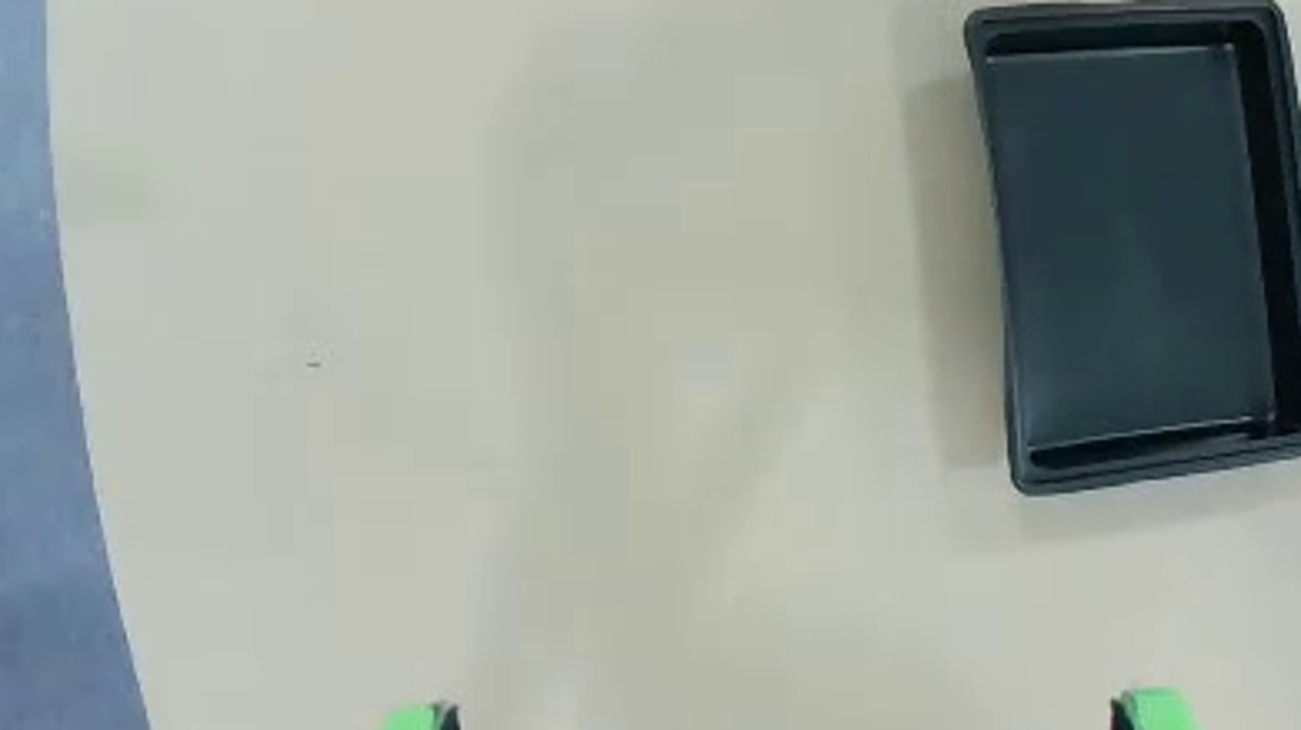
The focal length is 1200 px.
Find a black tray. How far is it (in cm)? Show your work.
Pixel: (1162, 321)
Edges: (1124, 8), (1174, 472)
Apparent size = √((1174 - 1124)² + (472 - 8)²) = 467 px
Actual size ≈ 18.7 cm
Distance = focal length × actual size / apparent size = 1200 × 18.7 / 467 = 48.1 cm
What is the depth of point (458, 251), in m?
0.47
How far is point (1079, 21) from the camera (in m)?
0.46
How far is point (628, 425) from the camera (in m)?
0.47
